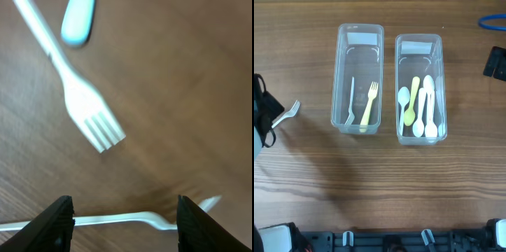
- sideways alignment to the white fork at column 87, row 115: 29 mm to the left
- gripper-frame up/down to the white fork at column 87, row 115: 3 mm up
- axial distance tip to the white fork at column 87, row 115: 90 mm
